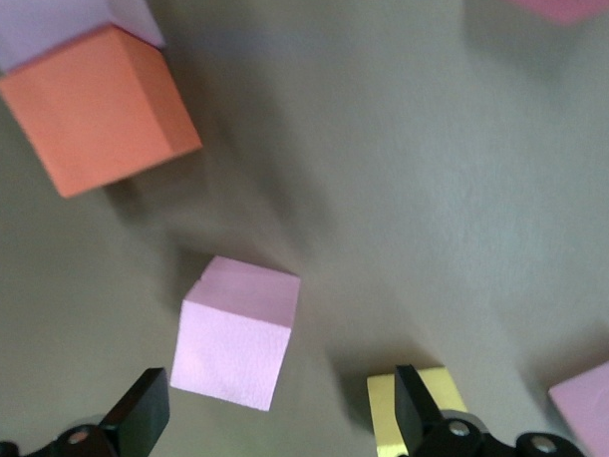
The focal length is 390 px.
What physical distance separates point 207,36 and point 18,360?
280mm

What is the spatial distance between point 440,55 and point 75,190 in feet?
0.677

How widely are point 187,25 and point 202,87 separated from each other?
3.4 centimetres

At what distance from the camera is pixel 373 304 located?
26.4cm

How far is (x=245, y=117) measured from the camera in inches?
9.17

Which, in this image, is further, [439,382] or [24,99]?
[439,382]

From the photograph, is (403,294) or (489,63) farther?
(403,294)

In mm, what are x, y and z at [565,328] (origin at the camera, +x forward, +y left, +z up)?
(259, -178, -68)

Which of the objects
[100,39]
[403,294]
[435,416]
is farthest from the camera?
[403,294]

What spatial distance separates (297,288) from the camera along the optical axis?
0.249 metres

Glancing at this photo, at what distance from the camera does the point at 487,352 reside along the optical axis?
269 millimetres

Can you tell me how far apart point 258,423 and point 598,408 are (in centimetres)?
23.4

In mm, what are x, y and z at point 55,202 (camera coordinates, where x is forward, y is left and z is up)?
(256, 166, 18)

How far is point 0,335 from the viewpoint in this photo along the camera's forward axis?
29.0cm

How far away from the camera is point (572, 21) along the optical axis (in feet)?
0.679

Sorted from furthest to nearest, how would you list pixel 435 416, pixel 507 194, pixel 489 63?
1. pixel 507 194
2. pixel 489 63
3. pixel 435 416

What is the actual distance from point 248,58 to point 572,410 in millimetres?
305

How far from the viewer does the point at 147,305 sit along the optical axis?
0.903ft

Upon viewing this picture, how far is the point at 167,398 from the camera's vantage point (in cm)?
14.8

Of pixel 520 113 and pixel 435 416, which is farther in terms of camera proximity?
pixel 520 113

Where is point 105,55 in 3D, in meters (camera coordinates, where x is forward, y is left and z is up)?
(0.172, 0.089, 0.078)

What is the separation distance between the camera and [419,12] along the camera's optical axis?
0.210 metres

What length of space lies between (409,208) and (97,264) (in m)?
0.215
